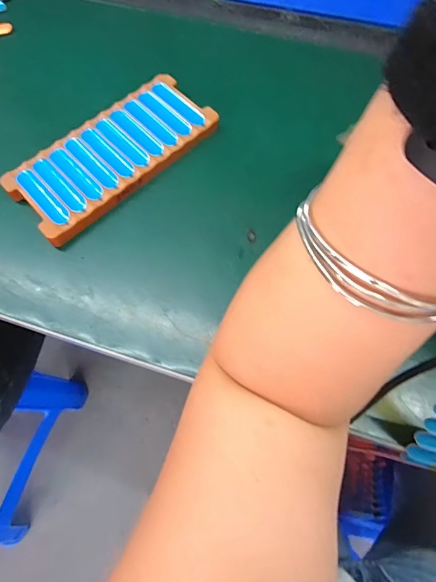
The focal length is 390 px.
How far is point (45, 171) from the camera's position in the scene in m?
0.29

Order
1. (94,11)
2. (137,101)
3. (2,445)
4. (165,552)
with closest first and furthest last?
1. (165,552)
2. (137,101)
3. (94,11)
4. (2,445)

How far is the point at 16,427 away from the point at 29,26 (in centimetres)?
84.7

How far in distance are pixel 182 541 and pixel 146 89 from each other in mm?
326

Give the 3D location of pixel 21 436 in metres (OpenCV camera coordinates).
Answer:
(-0.460, 0.329, 0.918)

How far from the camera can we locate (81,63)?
14.55 inches

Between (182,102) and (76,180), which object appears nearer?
(76,180)

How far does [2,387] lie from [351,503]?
75.0 cm

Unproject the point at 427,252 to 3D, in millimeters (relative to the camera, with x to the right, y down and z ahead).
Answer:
(59, -12, 115)

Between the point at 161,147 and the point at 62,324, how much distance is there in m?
0.16

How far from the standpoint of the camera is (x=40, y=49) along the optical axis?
361 millimetres

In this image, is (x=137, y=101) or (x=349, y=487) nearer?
(x=137, y=101)

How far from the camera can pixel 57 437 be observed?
3.157ft

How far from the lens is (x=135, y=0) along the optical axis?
0.39 m

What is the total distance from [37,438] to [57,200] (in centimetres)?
71.7

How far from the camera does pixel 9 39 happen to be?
0.36 metres

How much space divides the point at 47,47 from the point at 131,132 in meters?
0.17

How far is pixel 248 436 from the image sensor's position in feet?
0.59

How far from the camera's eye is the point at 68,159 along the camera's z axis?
11.63 inches

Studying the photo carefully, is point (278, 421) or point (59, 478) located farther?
point (59, 478)

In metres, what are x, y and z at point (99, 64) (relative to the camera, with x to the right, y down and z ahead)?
(-0.125, -0.238, 0.373)

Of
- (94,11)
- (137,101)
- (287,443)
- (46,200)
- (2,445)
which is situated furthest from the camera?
(2,445)

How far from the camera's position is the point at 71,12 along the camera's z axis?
0.38 m
